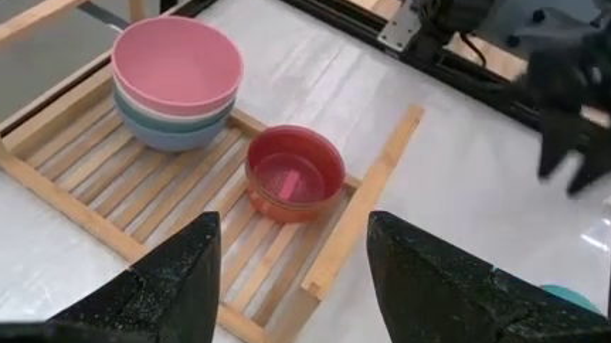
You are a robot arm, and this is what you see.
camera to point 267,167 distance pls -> That's 575 millimeters.
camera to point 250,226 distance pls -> That's 555 millimeters.
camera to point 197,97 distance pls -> That's 559 millimeters.
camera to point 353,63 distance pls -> That's 801 millimeters.
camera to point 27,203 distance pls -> That's 491 millimeters.
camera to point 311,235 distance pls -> That's 568 millimeters.
